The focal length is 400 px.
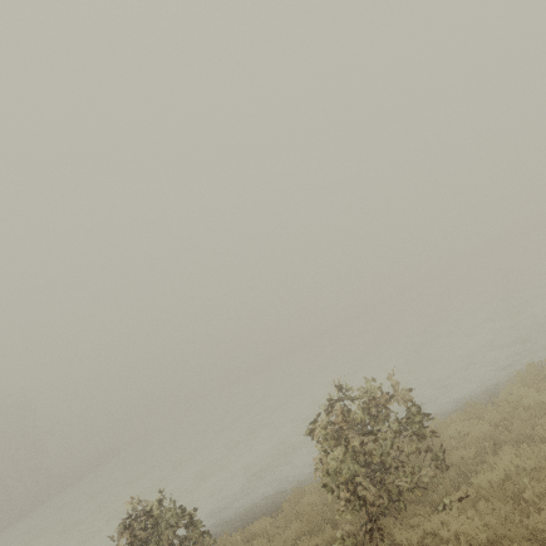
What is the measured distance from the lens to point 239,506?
44.1ft

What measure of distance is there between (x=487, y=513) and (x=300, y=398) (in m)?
22.5

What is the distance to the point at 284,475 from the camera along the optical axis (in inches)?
564

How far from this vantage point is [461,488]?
26.4ft

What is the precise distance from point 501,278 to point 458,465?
32.3 meters

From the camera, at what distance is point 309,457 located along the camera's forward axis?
1492 cm

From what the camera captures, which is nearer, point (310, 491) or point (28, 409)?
point (310, 491)

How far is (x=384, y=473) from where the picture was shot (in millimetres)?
7858

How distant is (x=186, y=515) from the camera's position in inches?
360

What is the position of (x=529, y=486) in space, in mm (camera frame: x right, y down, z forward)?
(4354, 3684, 7041)

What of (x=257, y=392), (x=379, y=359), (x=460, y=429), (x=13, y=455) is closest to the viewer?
(x=460, y=429)

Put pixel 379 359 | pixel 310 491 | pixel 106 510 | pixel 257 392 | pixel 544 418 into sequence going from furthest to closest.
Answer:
pixel 257 392 > pixel 379 359 > pixel 106 510 > pixel 310 491 > pixel 544 418

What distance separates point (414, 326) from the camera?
1353 inches

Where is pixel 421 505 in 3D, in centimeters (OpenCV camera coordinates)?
(297, 473, 813)

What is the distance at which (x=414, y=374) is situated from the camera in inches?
763

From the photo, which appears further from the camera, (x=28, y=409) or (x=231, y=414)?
(x=28, y=409)

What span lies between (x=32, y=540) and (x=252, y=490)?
72.1ft

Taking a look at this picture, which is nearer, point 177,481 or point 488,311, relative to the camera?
point 177,481

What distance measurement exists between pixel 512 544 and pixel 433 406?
8.26m

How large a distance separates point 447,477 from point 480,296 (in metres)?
27.6
